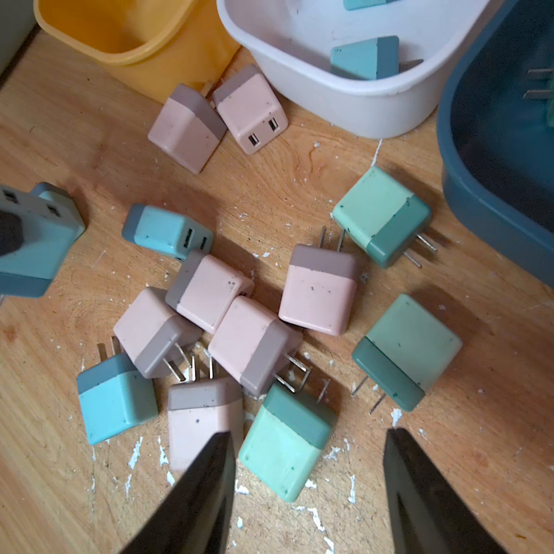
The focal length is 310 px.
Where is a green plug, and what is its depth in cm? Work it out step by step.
Pixel: (283, 446)
Edges: (252, 425), (318, 458)
Size in pixels = √((318 − 252)² + (458 − 425)²) = 74 px
Real size ≈ 4.1 cm
Distance = focal length × real size ÷ size in pixels = 310 × 4.1 ÷ 74 = 17.2 cm
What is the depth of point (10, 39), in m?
0.341
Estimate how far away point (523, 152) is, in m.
0.192
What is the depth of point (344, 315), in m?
0.181
